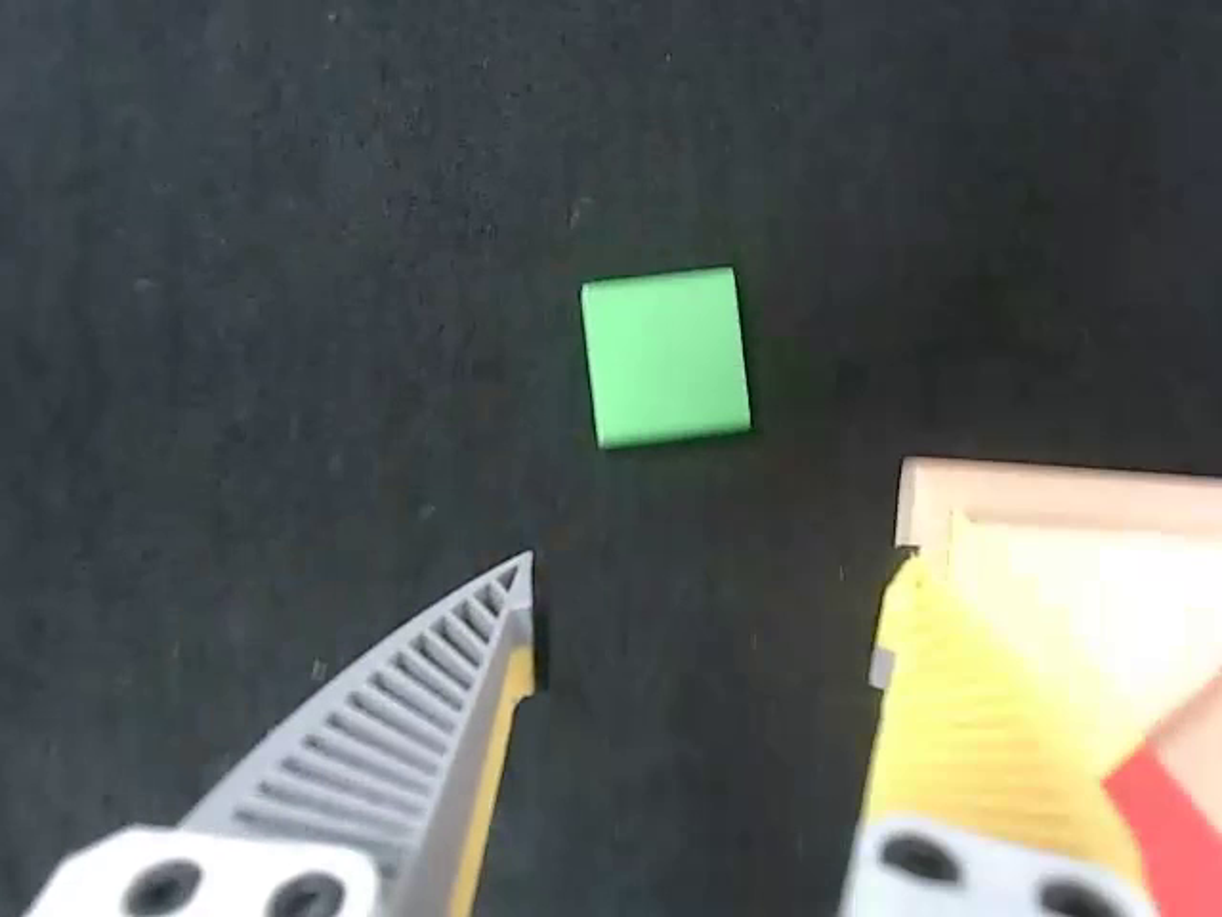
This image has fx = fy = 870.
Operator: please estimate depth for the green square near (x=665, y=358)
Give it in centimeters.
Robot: 19.4
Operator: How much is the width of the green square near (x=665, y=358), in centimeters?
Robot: 3.6
